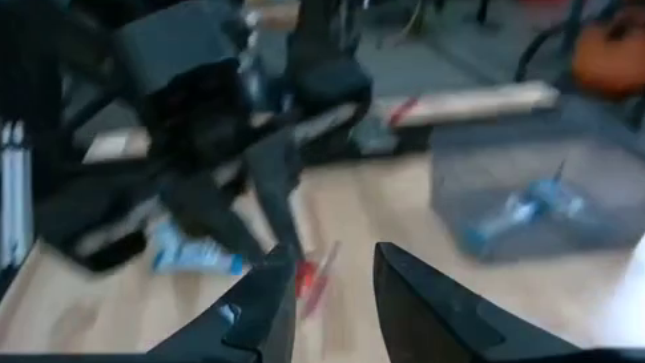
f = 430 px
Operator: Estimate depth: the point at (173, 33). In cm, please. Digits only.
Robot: 18.2
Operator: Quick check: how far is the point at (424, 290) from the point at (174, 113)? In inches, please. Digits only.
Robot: 6.4
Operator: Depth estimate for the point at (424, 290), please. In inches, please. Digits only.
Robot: 3.1
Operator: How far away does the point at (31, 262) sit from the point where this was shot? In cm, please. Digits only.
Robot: 43.0
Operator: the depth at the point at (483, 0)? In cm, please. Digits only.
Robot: 420.7
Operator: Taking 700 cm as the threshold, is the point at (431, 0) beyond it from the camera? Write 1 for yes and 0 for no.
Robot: 0
